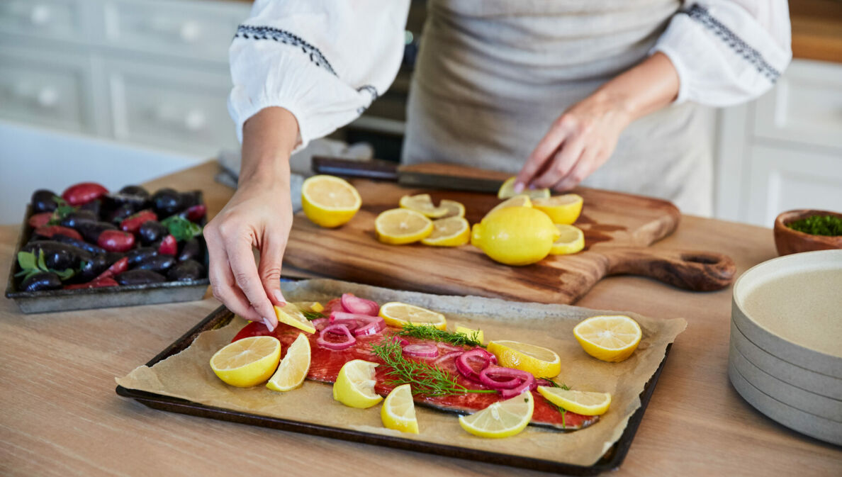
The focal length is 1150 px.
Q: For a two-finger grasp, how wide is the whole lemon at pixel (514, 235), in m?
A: 0.056 metres.
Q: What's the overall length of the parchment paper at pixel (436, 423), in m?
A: 0.429 metres.
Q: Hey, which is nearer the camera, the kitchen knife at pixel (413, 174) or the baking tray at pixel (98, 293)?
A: The baking tray.
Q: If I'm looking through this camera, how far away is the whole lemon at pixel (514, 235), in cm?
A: 112.3 centimetres.
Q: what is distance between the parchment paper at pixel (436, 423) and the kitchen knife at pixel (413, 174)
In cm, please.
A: 53.7 centimetres.
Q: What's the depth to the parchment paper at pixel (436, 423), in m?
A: 0.892 metres.
